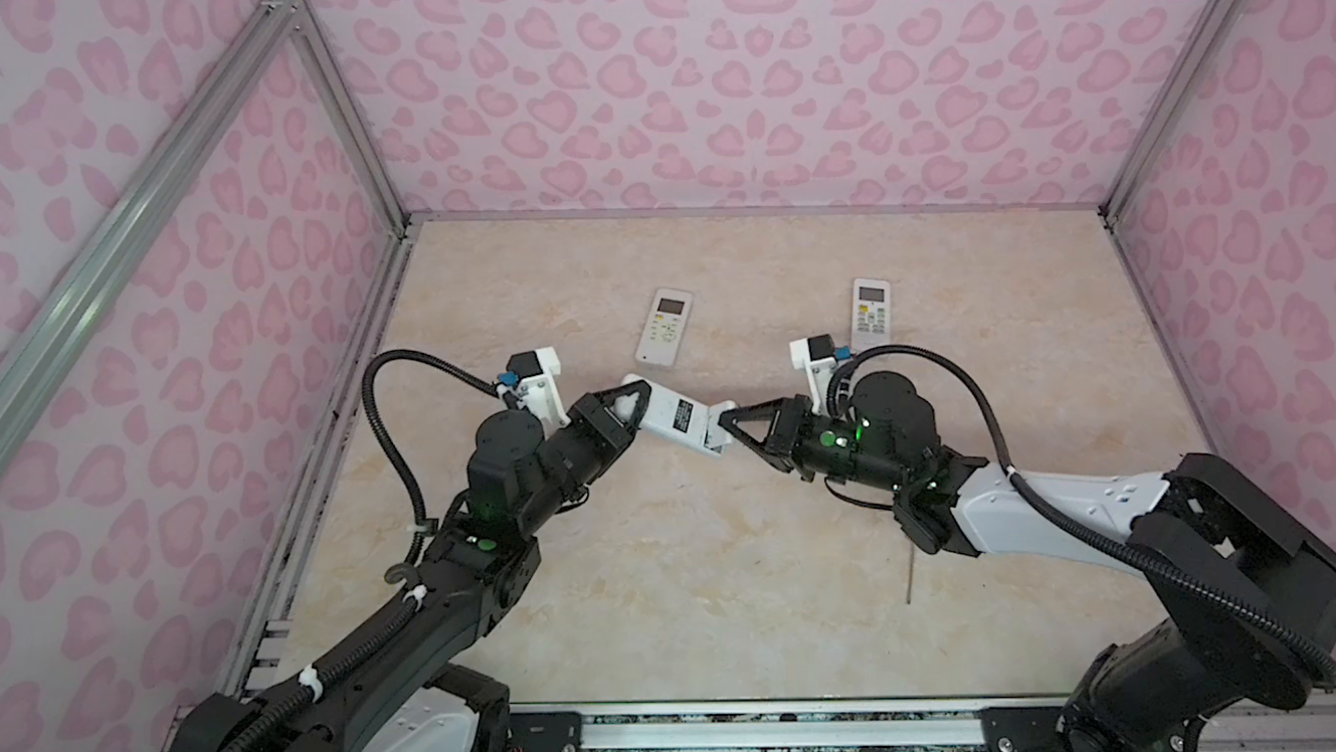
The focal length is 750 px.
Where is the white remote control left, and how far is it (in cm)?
(665, 325), 106.8 cm
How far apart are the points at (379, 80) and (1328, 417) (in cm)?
126.8
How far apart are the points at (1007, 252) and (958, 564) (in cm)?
52.1
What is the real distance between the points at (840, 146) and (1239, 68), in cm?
53.1
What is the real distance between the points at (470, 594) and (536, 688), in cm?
29.2
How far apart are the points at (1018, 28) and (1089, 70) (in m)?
0.138
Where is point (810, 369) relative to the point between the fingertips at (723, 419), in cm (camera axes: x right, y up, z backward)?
9.2, 5.7, 2.1
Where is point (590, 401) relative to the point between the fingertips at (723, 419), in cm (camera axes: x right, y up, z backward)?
-13.1, 3.2, 7.6
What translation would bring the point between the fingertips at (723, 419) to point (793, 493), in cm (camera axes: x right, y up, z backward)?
8.8, -11.2, -11.6
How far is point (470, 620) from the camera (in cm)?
58.1
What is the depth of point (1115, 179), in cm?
122.5
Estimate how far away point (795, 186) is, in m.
1.230
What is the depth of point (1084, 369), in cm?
104.8
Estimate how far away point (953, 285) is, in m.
1.149
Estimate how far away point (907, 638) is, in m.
0.825
